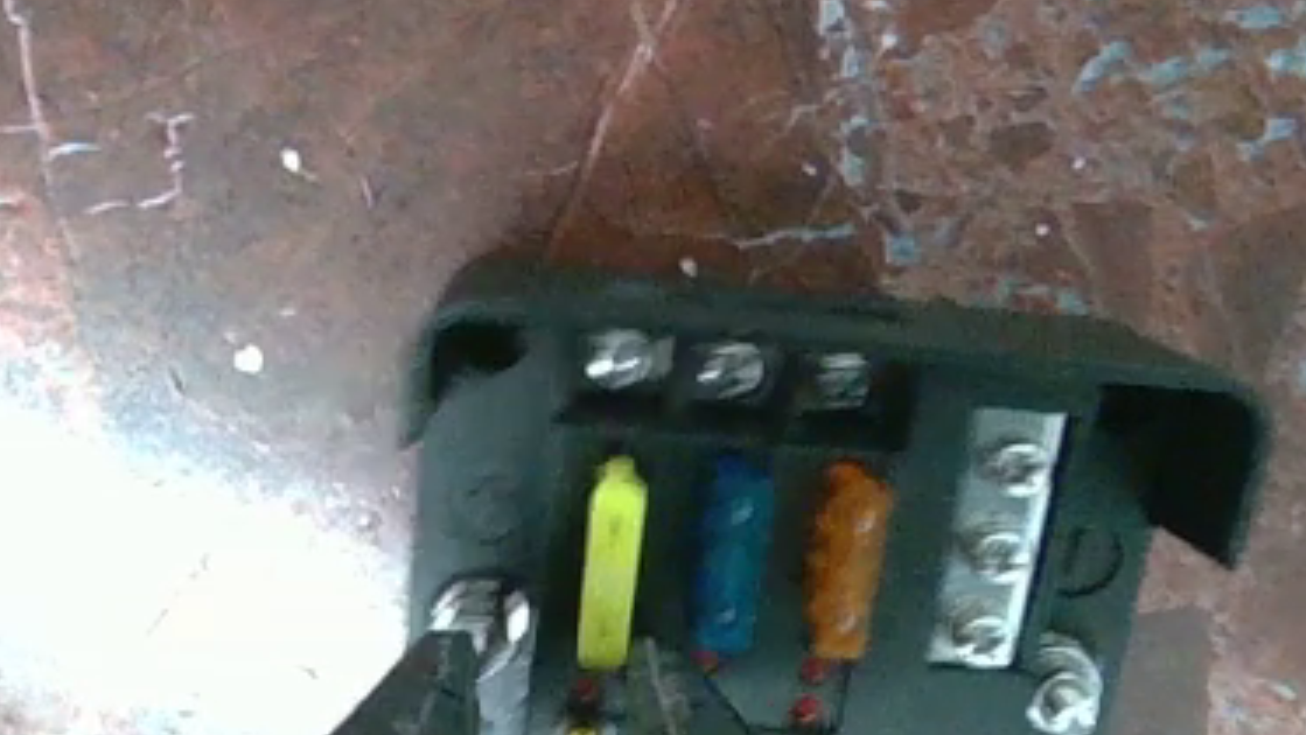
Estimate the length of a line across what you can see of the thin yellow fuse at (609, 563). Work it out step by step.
Actual span ≈ 2.4 cm
Opposite edges: (597, 671), (623, 455)
Span in the image = √((623 − 597)² + (671 − 455)²) = 218 px
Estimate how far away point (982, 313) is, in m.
0.15
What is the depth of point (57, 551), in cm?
17.6
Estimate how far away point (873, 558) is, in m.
0.14
